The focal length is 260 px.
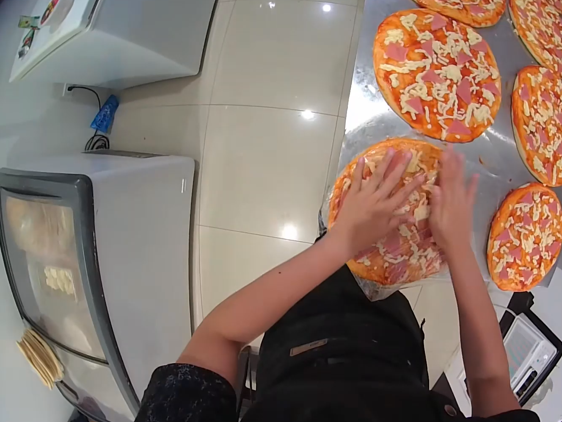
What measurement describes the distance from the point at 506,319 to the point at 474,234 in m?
1.04

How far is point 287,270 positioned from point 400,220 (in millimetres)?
185

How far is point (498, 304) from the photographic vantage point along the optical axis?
0.98m

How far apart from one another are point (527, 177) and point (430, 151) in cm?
24.2

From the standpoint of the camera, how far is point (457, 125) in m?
0.34

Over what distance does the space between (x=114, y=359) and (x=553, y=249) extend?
1.34 meters

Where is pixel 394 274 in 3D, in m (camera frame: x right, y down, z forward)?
(0.197, 0.108, 0.410)

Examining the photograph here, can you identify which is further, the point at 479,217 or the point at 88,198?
the point at 88,198

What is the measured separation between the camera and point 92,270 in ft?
1.91

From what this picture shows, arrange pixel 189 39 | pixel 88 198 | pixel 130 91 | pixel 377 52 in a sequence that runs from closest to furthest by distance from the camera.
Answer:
pixel 377 52, pixel 88 198, pixel 189 39, pixel 130 91

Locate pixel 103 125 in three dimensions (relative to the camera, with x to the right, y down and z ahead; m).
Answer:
(-1.097, -0.547, 1.252)

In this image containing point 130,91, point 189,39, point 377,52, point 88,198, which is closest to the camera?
point 377,52

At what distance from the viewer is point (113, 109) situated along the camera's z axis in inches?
49.24

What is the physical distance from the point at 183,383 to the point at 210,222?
3.868ft

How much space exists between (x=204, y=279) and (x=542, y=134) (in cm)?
156.8

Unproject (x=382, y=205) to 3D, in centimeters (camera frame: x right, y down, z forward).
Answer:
(14.6, -1.1, 35.6)

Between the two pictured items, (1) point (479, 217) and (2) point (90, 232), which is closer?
(1) point (479, 217)

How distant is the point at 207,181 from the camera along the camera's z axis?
1.27m

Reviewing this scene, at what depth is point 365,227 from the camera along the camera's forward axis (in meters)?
0.36

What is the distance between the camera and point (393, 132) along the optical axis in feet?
1.22

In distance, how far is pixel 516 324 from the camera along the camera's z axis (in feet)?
2.36

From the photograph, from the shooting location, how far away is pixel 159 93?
47.54 inches
